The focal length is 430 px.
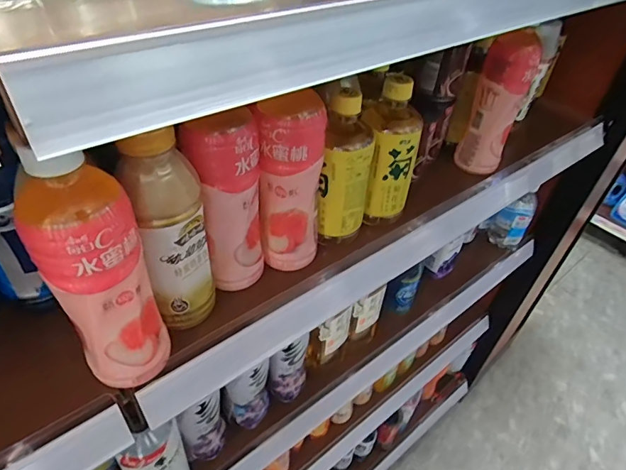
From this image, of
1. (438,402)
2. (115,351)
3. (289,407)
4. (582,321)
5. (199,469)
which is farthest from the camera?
(582,321)

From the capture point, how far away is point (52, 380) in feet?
1.454

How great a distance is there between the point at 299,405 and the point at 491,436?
1030 mm

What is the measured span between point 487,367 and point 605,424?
40.3 cm

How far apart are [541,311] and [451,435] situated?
2.346 ft

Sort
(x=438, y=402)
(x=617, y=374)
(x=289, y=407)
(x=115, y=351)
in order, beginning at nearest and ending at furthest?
(x=115, y=351), (x=289, y=407), (x=438, y=402), (x=617, y=374)

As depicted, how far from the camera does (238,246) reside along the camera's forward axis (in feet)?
1.319

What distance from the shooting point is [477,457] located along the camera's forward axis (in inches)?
53.68

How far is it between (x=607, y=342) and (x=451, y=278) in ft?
3.842

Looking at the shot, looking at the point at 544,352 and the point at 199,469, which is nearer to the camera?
the point at 199,469

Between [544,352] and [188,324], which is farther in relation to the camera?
[544,352]

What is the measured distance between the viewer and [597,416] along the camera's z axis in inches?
57.21

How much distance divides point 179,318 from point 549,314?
178.2cm

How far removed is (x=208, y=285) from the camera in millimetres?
392

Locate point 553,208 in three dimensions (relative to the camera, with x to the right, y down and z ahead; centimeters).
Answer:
(50.5, -5.6, 90.0)

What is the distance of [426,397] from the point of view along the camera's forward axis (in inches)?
48.35

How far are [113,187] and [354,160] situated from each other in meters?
0.229

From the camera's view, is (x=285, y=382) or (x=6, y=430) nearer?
(x=6, y=430)

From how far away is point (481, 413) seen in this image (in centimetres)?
145.6

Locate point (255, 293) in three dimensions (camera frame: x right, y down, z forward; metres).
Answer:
(-0.062, 0.063, 0.461)

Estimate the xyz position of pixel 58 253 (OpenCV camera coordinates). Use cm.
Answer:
(-15.1, 1.1, 25.4)

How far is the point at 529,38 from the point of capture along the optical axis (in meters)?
0.506

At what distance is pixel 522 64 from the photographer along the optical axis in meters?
0.531
